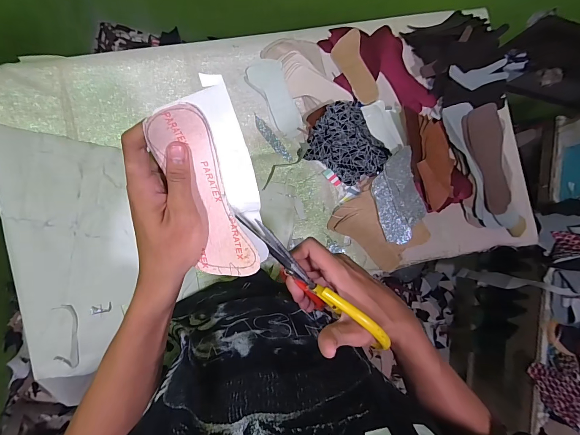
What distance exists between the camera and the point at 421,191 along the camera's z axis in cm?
77.5

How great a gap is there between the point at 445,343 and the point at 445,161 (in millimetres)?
1180

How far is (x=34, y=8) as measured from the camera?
0.917 m

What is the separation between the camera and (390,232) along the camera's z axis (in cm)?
74.5

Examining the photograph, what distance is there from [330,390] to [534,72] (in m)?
1.747

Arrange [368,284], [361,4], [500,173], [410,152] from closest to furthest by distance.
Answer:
[368,284], [410,152], [500,173], [361,4]

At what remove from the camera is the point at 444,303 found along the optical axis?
163.5 centimetres

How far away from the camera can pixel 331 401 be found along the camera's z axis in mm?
258

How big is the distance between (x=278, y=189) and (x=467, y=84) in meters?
0.498

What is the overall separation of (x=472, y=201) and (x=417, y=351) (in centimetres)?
58.5

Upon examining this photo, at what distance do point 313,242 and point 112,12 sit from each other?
1.544 metres

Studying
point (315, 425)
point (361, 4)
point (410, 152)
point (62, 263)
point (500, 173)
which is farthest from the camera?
point (361, 4)

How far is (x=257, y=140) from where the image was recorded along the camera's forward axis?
0.712 meters

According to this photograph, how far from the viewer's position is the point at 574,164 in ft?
3.374

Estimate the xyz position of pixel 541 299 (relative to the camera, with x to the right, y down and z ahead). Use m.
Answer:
(0.754, 0.250, 1.017)

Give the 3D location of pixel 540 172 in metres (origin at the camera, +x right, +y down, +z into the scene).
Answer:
(0.802, -0.142, 1.100)

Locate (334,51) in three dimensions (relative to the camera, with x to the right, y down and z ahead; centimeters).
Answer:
(10.0, -39.1, 75.8)

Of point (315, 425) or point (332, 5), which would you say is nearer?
point (315, 425)

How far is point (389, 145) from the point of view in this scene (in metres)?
0.746

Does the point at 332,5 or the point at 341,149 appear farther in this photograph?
the point at 332,5

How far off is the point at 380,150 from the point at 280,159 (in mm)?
222

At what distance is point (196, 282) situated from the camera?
656 mm

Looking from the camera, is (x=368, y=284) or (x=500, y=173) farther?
(x=500, y=173)
